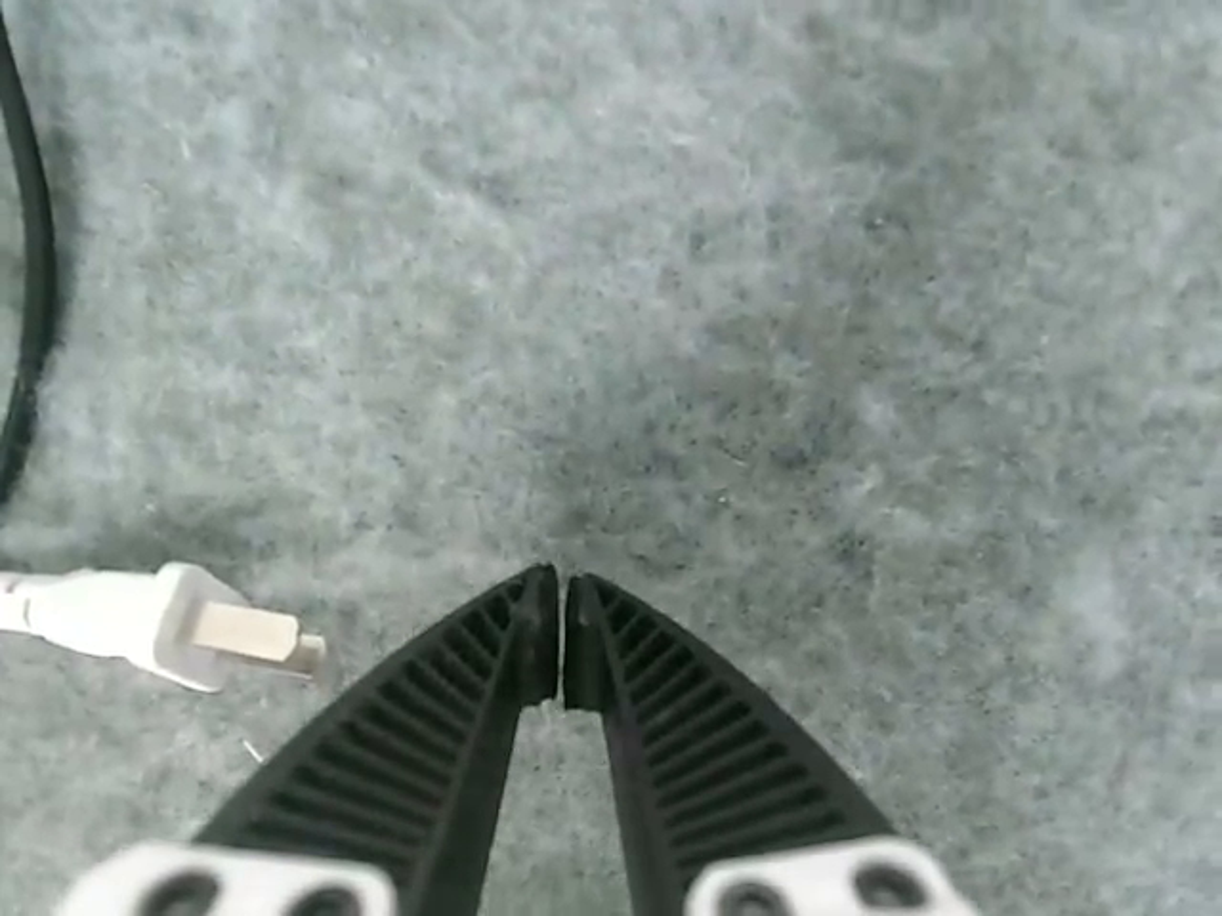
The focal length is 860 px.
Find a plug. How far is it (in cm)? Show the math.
Position in the image: (176, 621)
Opposite edges: (146, 668), (178, 564)
Apparent size = sqrt((178 - 146)^2 + (668 - 564)^2) = 109 px
True size: about 1.4 cm
Distance from the camera = focal length * true size / apparent size = 860 * 1.4 / 109 = 11.0 cm
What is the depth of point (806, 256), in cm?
13.5
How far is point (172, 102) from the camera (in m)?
0.129
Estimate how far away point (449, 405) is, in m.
0.135
